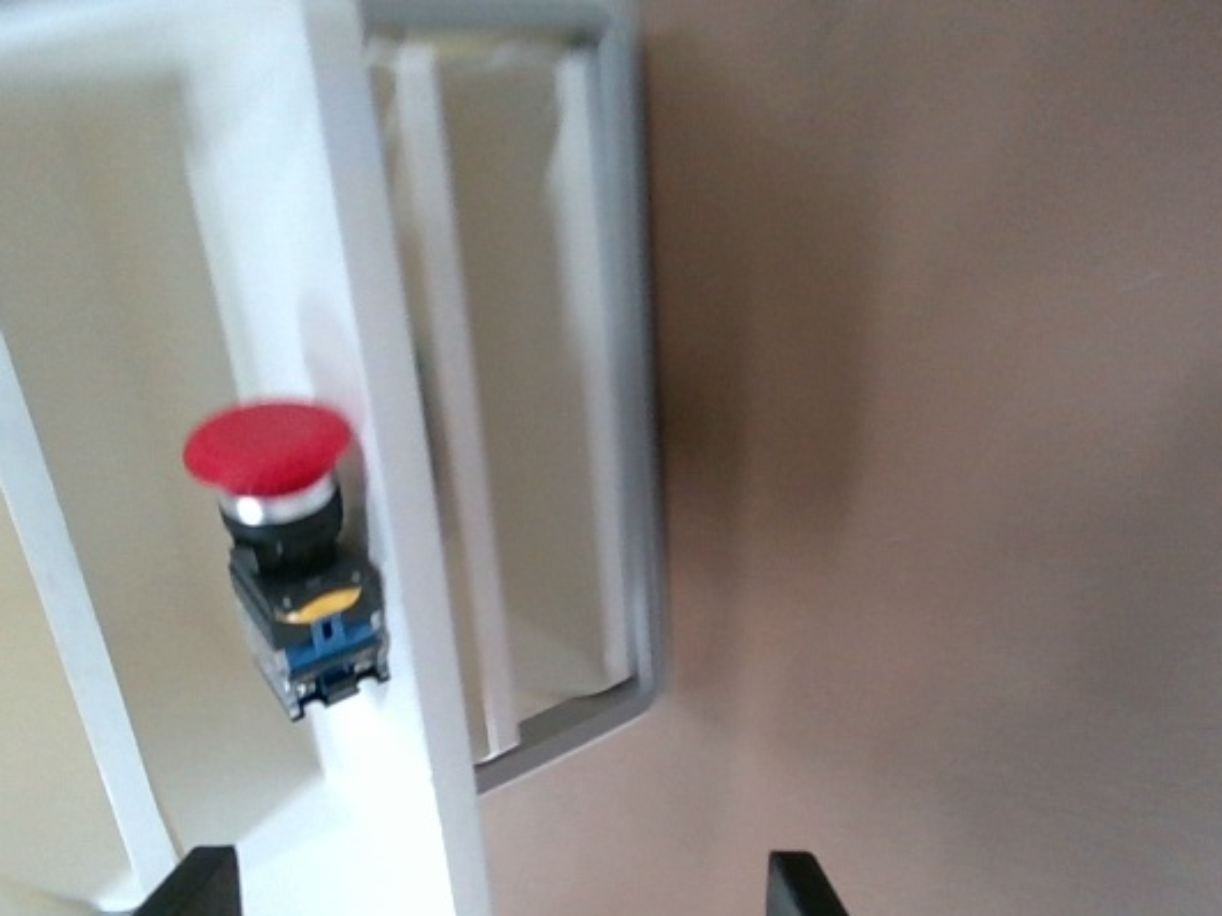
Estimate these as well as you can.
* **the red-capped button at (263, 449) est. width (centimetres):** 3.9
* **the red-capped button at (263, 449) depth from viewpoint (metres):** 0.215
